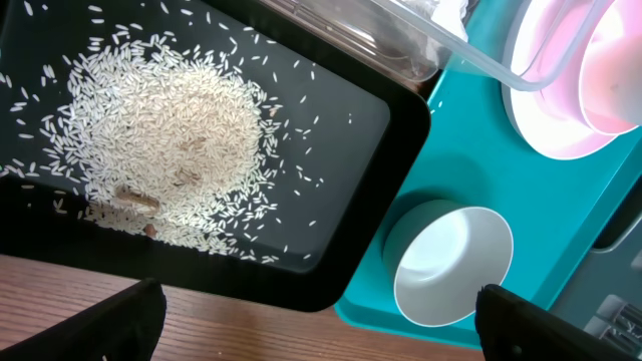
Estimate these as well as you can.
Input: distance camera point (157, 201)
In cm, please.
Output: 23.5 cm or so.
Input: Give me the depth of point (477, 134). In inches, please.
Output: I'd say 11.8 in.
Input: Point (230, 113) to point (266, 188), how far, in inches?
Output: That's roughly 2.5 in.
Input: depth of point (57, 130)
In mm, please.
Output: The depth is 204 mm.
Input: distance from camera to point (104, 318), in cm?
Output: About 7.0 cm.
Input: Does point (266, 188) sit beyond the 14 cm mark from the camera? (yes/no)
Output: yes
